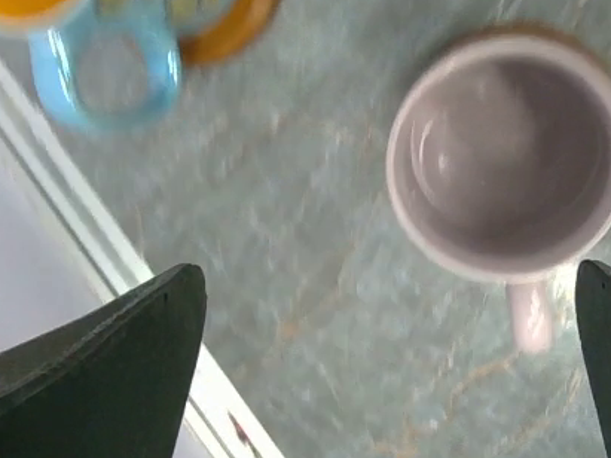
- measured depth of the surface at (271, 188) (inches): 15
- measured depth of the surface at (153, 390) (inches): 5
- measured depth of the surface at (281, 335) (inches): 15
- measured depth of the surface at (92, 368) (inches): 4
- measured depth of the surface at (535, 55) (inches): 11
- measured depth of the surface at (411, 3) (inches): 12
